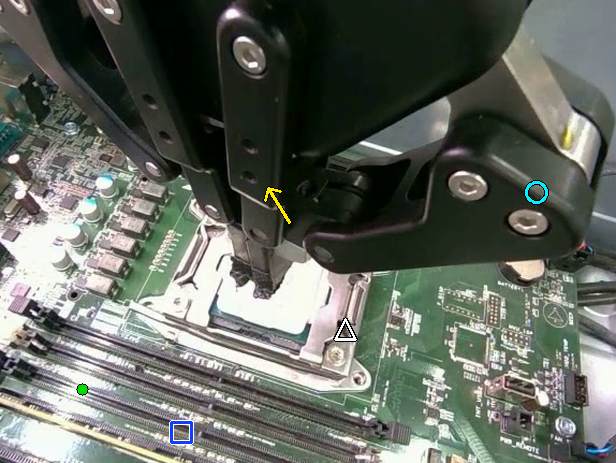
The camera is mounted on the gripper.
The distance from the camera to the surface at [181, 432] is 0.155 m.
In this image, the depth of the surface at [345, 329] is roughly 0.182 m.
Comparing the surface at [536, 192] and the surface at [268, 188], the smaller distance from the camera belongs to the surface at [536, 192].
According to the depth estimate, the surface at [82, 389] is 0.158 m from the camera.
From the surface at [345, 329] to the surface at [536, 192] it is 0.125 m.
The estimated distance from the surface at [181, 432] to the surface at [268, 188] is 0.112 m.
